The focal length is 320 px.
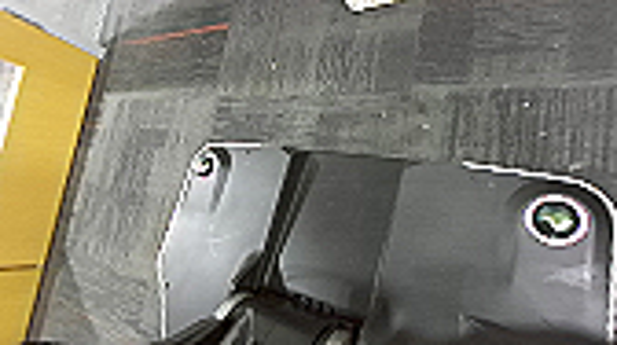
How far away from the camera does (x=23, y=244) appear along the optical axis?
129.6 centimetres

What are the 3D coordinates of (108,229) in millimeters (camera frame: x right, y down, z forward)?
(-720, 203, 1202)

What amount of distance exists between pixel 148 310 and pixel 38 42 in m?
1.131

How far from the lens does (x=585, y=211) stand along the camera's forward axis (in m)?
0.340

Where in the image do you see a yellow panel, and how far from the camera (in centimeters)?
[38, 166], 130.6 centimeters

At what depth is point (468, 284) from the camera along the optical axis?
0.378m

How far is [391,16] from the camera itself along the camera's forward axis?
799mm

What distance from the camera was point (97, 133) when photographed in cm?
136.2

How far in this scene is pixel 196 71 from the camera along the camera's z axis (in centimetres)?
111.9

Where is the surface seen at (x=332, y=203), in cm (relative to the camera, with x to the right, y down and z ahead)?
(5.2, 4.5, 50.9)

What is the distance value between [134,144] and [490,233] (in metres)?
1.218

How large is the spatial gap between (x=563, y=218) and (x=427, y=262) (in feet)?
0.502

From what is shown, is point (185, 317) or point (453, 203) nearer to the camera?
point (453, 203)

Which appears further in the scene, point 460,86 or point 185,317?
point 460,86

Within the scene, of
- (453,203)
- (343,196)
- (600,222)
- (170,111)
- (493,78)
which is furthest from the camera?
(170,111)

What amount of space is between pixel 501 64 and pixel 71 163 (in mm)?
1614

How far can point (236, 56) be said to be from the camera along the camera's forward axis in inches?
40.80

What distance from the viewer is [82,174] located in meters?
1.362
